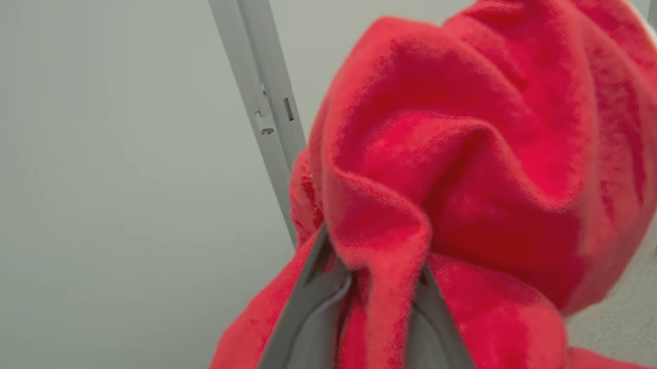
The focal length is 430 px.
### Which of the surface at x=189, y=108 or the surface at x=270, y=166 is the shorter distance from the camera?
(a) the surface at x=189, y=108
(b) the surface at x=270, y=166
a

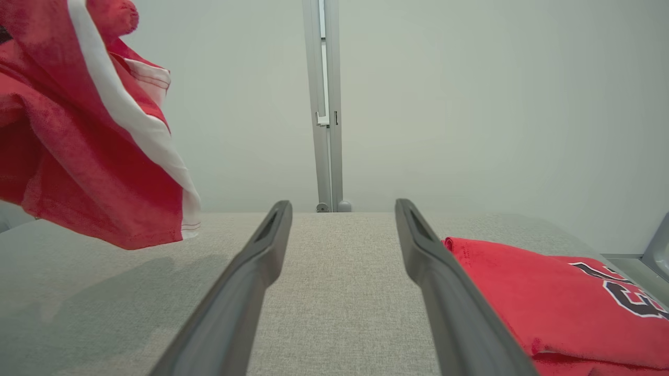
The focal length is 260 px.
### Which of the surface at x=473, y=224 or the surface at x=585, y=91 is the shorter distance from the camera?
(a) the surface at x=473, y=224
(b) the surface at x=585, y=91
a

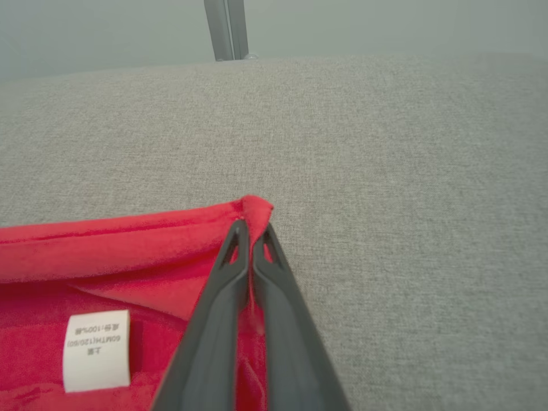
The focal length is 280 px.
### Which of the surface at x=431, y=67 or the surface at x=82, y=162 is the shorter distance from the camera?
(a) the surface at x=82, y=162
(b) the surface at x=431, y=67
a

